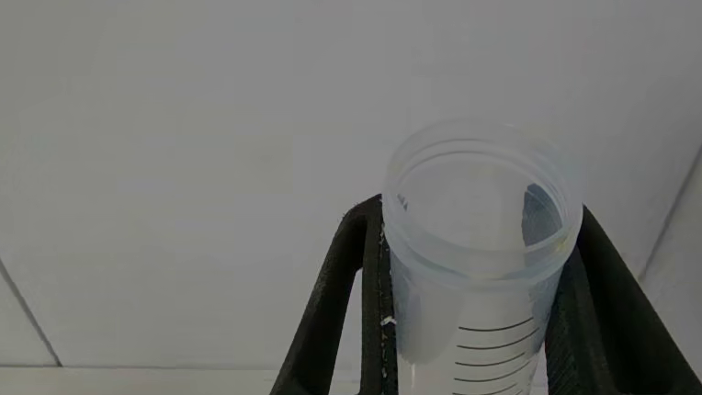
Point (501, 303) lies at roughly 0.13 m from the camera.
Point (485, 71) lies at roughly 0.28 m from the camera.
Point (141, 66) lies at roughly 0.29 m from the camera.
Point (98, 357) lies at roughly 0.44 m from the camera.
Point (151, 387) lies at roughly 0.43 m from the camera.
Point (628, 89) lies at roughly 0.29 m from the camera.
